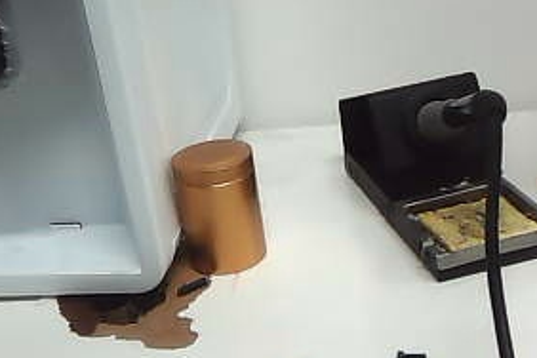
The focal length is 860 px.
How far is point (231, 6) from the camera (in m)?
0.642
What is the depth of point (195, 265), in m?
0.490
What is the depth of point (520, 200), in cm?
48.7
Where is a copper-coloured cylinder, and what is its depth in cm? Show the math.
Pixel: (214, 172)
Opposite edges: (209, 141), (228, 273)
Apparent span = √((228 − 209)² + (273 − 141)²) = 133 px
Actual span ≈ 7.5 cm
Distance = focal length × actual span / apparent span = 860 × 7.5 / 133 = 48.5 cm
